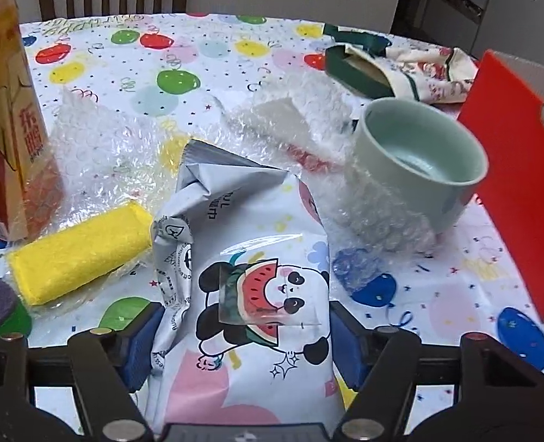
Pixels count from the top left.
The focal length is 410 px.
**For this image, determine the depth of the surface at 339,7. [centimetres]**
Looks like 114.9 cm.

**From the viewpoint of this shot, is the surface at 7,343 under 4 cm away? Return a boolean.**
False

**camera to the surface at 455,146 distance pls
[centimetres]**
24.8 cm, roughly.

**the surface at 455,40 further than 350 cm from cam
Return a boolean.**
False

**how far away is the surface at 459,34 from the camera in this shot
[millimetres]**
2302 mm from the camera.

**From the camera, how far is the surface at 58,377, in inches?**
Depth: 3.1 in.

